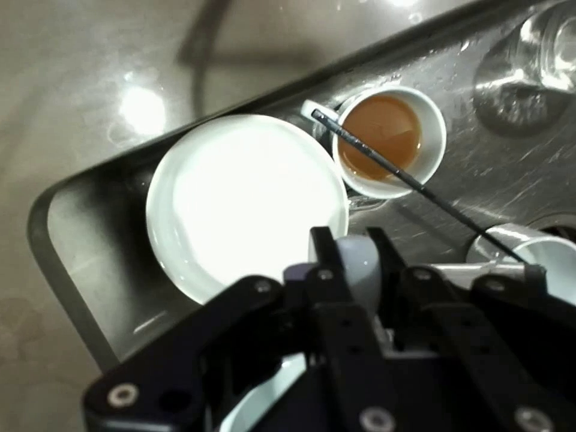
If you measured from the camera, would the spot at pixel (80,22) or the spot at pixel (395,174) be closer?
The spot at pixel (80,22).
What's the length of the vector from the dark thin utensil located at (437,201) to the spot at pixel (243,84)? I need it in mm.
About 209 mm.
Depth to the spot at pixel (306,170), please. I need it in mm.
About 353 mm.
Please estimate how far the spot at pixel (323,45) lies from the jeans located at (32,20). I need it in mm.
This photo doesn't show any jeans.
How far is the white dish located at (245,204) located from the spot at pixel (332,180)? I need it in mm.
About 73 mm.
